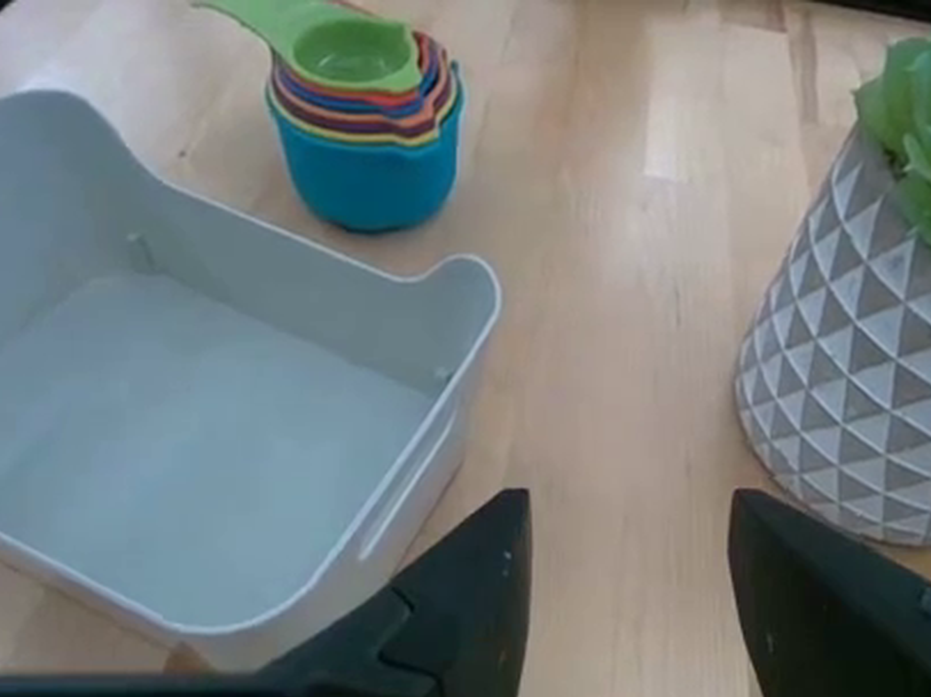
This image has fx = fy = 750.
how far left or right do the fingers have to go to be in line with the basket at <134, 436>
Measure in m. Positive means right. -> -0.168
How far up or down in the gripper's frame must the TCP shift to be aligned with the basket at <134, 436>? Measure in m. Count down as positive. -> 0.048
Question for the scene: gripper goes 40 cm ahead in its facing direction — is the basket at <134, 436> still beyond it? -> nope
